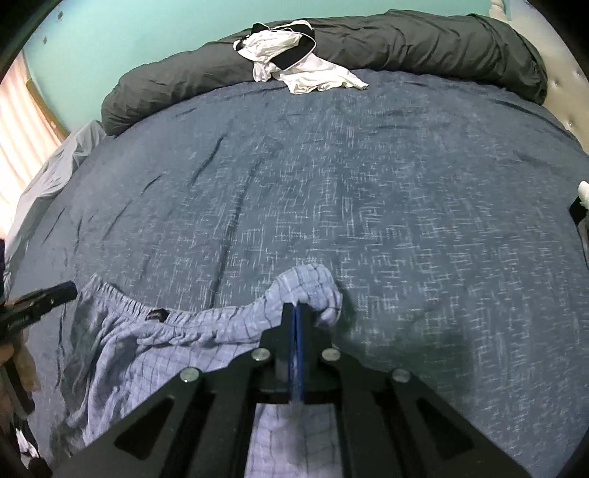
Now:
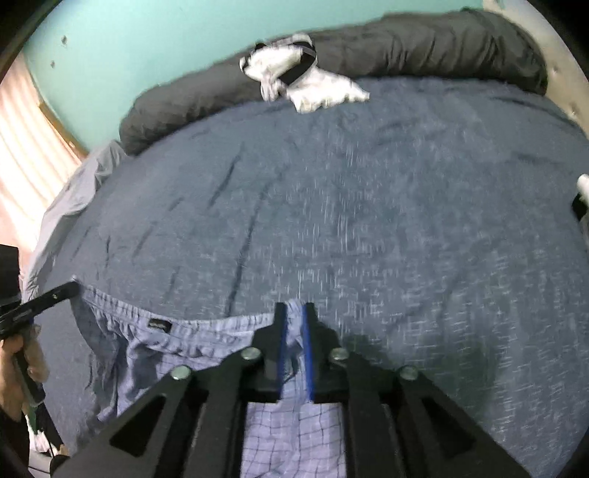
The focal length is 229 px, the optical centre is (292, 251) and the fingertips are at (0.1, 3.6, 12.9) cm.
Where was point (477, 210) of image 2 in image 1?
[486, 203]
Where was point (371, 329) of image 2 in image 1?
[386, 326]
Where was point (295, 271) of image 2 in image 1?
[293, 258]
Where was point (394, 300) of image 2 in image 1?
[410, 293]
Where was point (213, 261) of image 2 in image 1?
[193, 244]
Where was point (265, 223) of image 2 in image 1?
[255, 202]
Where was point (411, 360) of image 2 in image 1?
[431, 361]
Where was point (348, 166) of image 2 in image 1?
[349, 148]
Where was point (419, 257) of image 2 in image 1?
[433, 248]
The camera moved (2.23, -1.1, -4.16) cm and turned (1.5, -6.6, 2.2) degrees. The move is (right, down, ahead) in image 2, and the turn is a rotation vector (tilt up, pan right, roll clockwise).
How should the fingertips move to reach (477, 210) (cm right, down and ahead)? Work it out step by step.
Match in image 1: (486, 203)
Lens distortion: too large to triangulate
Depth ≈ 21.0 cm
Right of the camera ≈ 22.8 cm
Down from the camera ≈ -5.2 cm
Offset = (right, down, depth) - fingertips = (22.8, -5.2, 21.0) - (0.1, 3.6, 12.9) = (22.7, -8.8, 8.1) cm
Between the fingers? no
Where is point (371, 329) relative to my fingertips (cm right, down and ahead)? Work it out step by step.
Match in image 1: (386, 326)
Lens distortion: significant, but it mostly cancels in the depth
Without the rotation = (386, 326) rotated by (-1.5, 6.6, -2.2) degrees = (423, 333)
Shift in x = 423 - 371 = 52 px
Pixels from centre = 423 - 292 = 131 px
Depth = (focal length * move right - pixels from centre * move ahead) / shift = (229 * 2.23 - 131 * (-4.16)) / 52 = (510.67 - (-544.96)) / 52 = 1055.63 / 52 = 20.3 cm
Right of the camera ≈ 7.7 cm
Down from the camera ≈ 7.5 cm
Offset = (right, down, depth) - fingertips = (7.7, 7.5, 20.3) - (0.1, 3.6, 12.9) = (7.6, 3.9, 7.4) cm
Between the fingers? no
